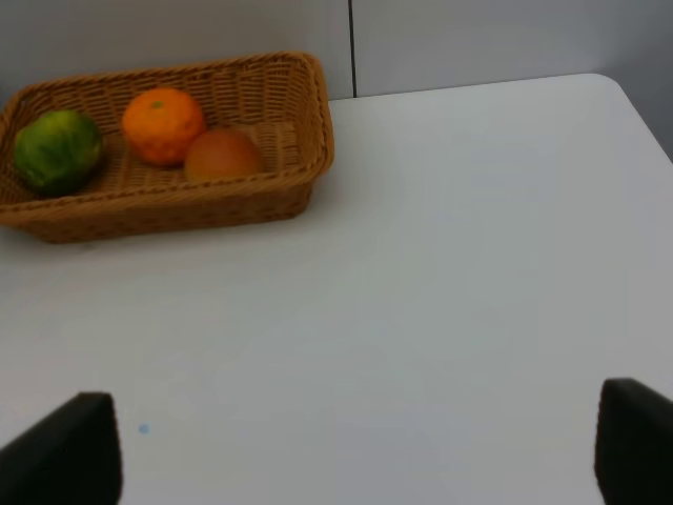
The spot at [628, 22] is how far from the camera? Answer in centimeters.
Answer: 62.0 cm.
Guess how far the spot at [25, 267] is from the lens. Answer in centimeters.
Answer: 53.7 cm.
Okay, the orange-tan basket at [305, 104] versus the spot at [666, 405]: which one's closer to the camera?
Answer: The spot at [666, 405].
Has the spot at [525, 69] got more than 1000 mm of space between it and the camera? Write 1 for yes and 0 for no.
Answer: 0
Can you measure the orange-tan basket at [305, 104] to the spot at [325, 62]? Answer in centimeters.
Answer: 6.8 cm.
